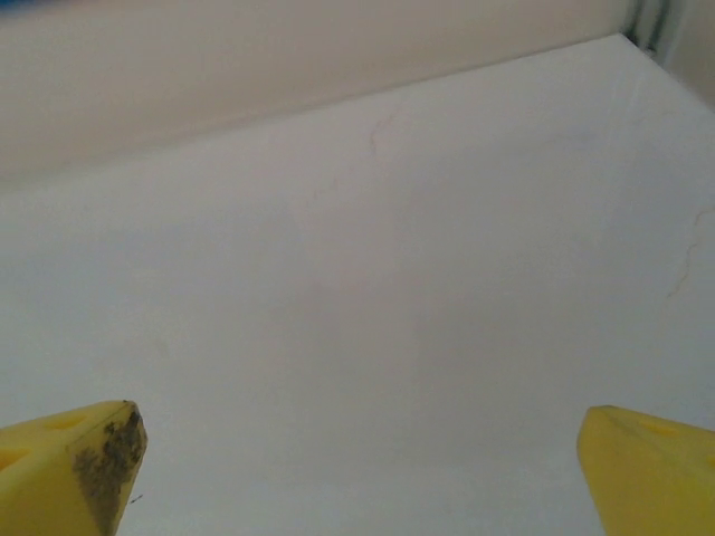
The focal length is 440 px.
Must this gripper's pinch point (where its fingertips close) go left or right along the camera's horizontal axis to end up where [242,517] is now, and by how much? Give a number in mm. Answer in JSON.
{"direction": "left", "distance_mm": 57}

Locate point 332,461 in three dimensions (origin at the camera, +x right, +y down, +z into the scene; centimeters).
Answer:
(-1.2, 9.8, 22.2)

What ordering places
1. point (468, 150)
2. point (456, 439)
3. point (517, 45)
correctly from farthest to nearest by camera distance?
point (517, 45) → point (468, 150) → point (456, 439)

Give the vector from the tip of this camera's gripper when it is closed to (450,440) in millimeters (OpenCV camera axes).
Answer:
(46, 52, 123)

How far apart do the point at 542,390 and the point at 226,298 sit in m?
0.204

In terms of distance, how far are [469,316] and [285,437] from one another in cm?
12.3

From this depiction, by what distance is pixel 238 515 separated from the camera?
0.215 m

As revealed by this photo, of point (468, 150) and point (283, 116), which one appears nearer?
point (468, 150)

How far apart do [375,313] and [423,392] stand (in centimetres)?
5.8

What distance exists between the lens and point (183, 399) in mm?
260

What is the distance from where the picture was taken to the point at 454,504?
200mm

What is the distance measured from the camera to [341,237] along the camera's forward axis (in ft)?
1.033

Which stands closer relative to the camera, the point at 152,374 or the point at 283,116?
the point at 152,374

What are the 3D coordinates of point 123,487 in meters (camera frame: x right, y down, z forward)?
(-0.047, 0.044, 0.088)

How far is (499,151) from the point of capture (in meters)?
0.339

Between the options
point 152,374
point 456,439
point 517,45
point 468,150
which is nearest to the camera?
point 456,439

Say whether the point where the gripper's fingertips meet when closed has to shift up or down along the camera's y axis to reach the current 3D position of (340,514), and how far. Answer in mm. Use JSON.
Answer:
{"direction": "down", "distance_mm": 83}

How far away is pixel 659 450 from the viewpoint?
0.233 ft

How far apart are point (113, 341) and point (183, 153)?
0.677 ft

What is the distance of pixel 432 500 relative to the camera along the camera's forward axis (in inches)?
7.97

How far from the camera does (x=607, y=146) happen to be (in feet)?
1.051

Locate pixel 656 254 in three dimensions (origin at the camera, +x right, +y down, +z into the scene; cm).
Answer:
(17.9, -0.8, 25.8)

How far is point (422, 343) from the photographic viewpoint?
0.252 meters

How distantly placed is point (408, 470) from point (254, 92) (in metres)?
0.370

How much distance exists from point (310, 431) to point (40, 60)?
0.405 m

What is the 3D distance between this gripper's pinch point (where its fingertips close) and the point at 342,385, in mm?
156
